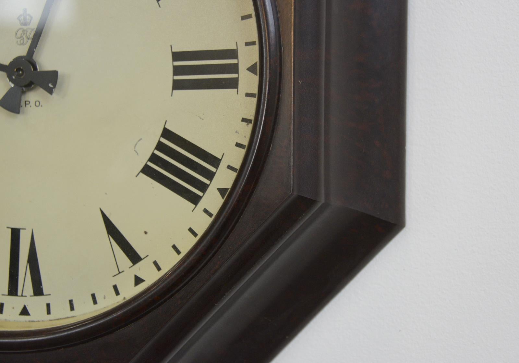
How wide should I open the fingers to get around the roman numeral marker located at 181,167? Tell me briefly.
About 0.038 metres, judging by the image.

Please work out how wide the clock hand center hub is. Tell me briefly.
It measures about 0.021 metres.

